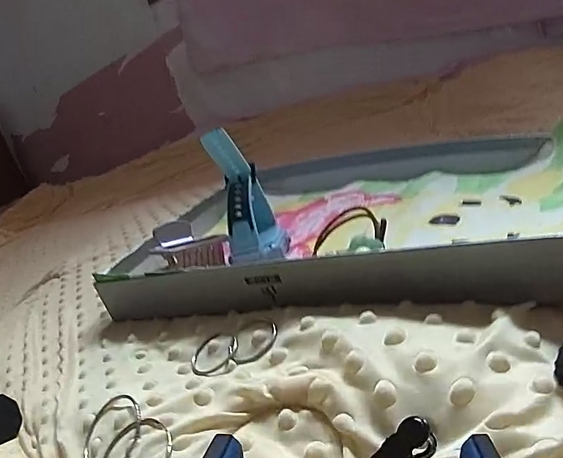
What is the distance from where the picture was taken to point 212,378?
217 mm

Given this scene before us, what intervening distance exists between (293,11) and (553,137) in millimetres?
972

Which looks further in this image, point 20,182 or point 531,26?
point 20,182

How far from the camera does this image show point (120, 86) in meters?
1.430

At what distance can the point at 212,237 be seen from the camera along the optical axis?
1.098 ft

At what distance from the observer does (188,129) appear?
1.422 metres

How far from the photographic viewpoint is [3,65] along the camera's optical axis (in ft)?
4.977

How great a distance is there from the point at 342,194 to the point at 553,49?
79.6 centimetres

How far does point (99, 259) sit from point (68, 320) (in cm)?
13.4

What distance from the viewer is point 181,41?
1297 millimetres

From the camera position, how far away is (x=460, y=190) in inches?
14.15

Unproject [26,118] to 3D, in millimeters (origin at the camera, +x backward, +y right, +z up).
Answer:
(-1607, -1045, 503)

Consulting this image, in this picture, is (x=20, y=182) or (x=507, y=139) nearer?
(x=507, y=139)

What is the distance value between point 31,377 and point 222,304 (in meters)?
0.174

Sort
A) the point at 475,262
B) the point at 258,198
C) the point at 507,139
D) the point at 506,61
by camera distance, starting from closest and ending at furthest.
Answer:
the point at 475,262 < the point at 258,198 < the point at 507,139 < the point at 506,61

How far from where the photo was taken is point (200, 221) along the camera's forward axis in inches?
18.08

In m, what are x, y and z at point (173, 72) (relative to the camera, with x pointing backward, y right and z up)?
(-1.353, -0.350, 0.506)

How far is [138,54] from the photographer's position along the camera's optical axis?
4.458 ft

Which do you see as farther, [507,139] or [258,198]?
[507,139]

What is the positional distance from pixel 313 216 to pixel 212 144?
12.7 centimetres

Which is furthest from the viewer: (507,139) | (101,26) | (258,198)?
(101,26)

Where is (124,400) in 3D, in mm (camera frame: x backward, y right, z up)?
(-217, -86, -86)

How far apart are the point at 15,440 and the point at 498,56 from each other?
1.159 meters
